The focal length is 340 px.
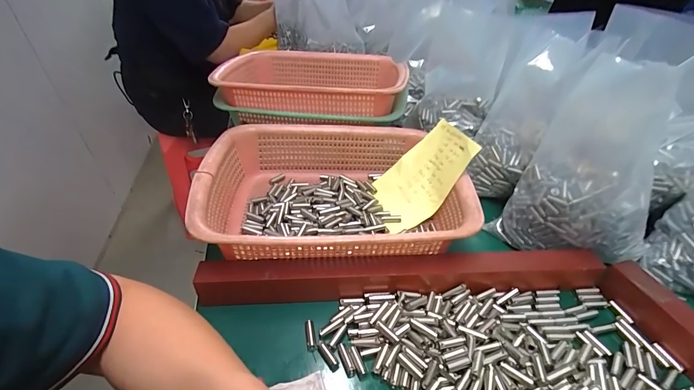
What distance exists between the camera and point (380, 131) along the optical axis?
482 millimetres

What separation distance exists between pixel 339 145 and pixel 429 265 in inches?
8.80

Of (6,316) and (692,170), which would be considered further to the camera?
(692,170)

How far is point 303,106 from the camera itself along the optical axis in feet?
1.64

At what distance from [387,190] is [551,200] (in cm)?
19.4

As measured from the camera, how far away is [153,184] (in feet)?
5.06

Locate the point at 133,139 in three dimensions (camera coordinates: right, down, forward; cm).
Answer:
(-87.8, -23.0, 139.6)

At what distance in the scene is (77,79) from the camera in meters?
1.22

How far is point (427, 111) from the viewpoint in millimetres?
519

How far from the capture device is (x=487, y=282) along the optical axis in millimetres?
344

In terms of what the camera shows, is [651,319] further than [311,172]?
No

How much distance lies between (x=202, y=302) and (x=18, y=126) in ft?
4.63

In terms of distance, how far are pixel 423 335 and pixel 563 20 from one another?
1.380 feet

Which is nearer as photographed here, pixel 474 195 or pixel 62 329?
pixel 62 329

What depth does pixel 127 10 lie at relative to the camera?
0.86 m

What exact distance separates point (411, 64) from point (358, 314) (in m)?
0.46

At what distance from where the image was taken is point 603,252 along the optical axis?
35.7 cm

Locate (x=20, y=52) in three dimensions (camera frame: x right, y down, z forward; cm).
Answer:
(-99.6, -43.5, 103.4)

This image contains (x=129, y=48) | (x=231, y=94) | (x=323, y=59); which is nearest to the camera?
(x=231, y=94)

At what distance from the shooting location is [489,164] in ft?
1.47

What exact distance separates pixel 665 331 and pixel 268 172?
464 mm

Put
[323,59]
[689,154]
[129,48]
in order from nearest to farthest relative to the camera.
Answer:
1. [689,154]
2. [323,59]
3. [129,48]

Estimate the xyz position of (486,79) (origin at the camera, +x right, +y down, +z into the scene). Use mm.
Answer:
(199, -165, 484)
